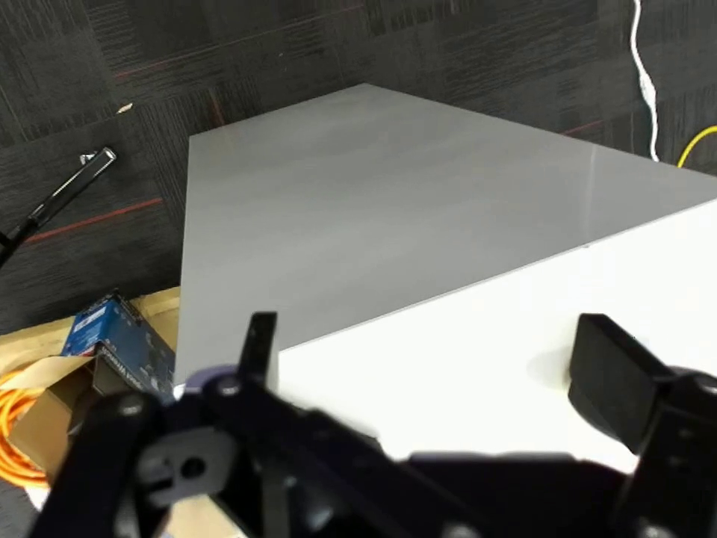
> I need to know if the surface at [370, 271] is closer than 20 centimetres to the camera. True or false?
False.
> Measure the surface at [132, 137] to the surface at [245, 453], straight line.
124.2 centimetres.
> How far is it from the surface at [254, 294] over to the blue carton at pixel [126, 332]?
75.9 centimetres.
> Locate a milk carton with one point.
Milk carton not visible.
